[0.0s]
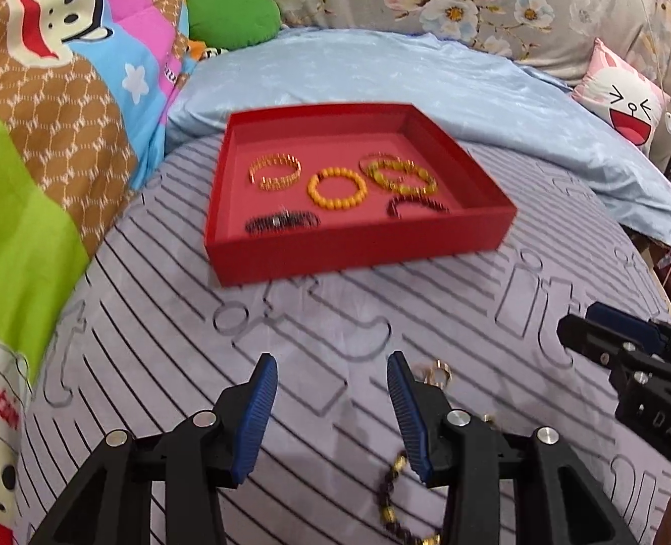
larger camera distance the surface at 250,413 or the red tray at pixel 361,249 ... The red tray at pixel 361,249.
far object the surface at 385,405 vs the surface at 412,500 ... The surface at 385,405.
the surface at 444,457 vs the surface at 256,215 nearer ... The surface at 444,457.
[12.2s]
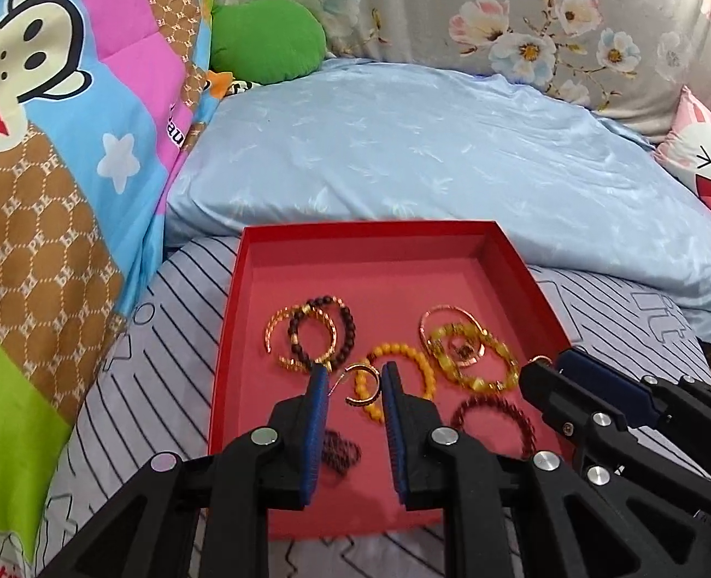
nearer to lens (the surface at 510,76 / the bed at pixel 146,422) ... The bed at pixel 146,422.
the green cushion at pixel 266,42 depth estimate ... 65.3 cm.
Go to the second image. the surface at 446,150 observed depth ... 44.8 cm.
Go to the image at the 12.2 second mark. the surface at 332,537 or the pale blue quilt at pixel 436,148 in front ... The surface at 332,537.
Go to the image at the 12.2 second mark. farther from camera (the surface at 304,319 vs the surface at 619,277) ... The surface at 619,277.
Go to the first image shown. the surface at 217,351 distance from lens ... 19.1 cm.
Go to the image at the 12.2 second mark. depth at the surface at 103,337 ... 23.8 cm.
